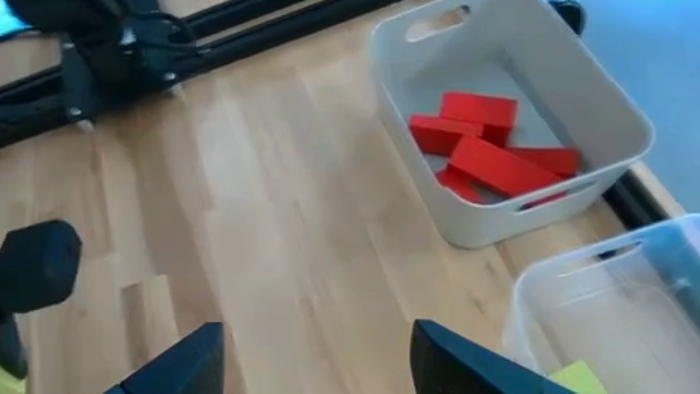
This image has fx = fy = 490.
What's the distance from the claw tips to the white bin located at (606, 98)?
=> 34.9 cm
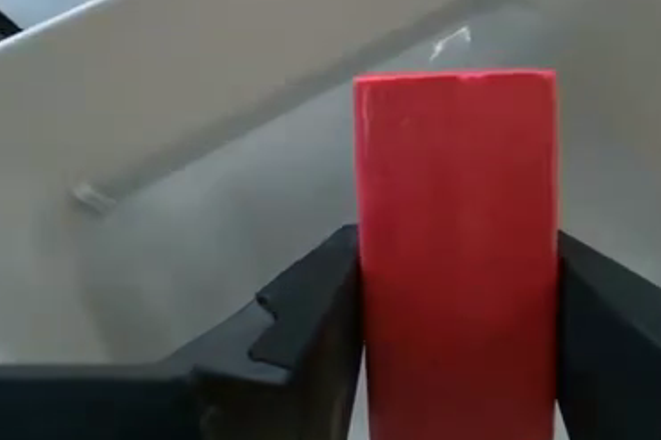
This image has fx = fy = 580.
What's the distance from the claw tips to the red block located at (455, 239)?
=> 2.4 cm
